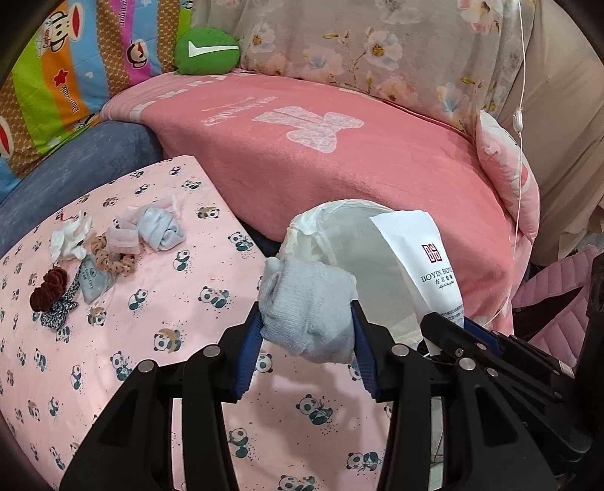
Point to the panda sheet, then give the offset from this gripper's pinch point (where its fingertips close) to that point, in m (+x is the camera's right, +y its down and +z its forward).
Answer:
(151, 340), offset (-0.172, 0.067, 0.069)

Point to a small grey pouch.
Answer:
(93, 281)

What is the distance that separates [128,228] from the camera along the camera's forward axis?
24.3 cm

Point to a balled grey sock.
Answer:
(308, 306)

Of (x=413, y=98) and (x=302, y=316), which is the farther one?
(x=413, y=98)

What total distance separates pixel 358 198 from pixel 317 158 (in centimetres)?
10.6

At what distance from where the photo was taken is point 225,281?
265 mm

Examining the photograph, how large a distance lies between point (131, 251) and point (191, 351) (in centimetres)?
15.2

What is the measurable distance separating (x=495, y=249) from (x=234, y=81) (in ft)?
3.342

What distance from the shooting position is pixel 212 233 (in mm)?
305

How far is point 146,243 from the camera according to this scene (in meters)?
0.262

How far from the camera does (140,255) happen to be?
26.1 cm

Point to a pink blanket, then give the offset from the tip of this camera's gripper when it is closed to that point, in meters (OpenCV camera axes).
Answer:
[340,151], offset (0.065, -0.226, 0.302)

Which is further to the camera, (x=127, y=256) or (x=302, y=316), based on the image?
(x=127, y=256)

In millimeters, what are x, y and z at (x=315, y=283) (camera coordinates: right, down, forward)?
(4, 17, 108)

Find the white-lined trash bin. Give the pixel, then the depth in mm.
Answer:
(340, 234), 424 mm

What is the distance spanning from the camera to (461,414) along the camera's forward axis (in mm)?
44

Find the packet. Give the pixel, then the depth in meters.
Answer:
(427, 261), 0.142 meters

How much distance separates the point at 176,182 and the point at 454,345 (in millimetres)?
450

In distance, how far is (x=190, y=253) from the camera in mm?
280

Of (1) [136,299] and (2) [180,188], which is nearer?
(1) [136,299]

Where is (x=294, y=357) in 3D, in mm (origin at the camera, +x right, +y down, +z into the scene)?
(-13, 114, 223)

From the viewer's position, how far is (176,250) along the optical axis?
0.278 m
